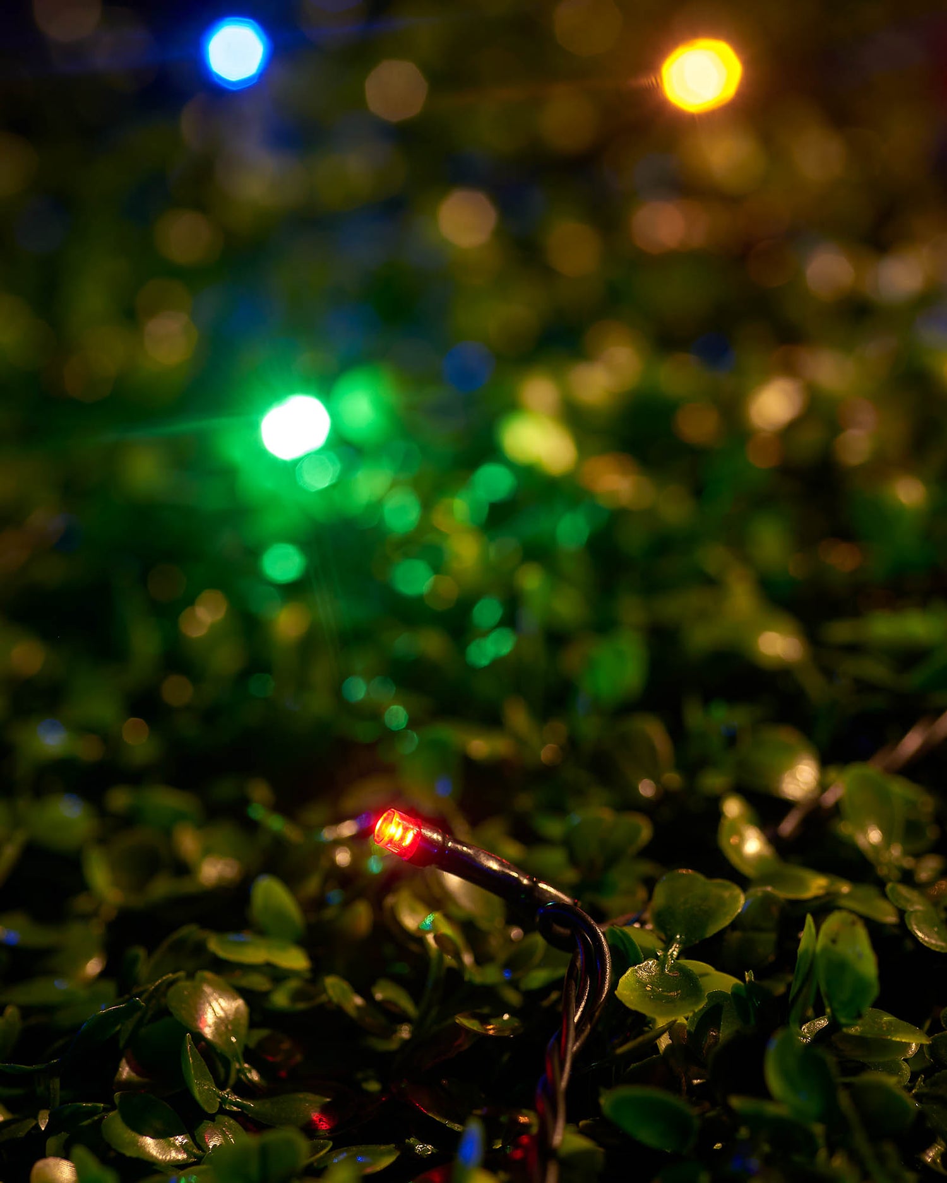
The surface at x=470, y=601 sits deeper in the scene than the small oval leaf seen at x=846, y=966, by 5 centimeters.
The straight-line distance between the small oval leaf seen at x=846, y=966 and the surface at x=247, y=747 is 9 centimeters.
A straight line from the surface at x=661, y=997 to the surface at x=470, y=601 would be 7 centimeters long.
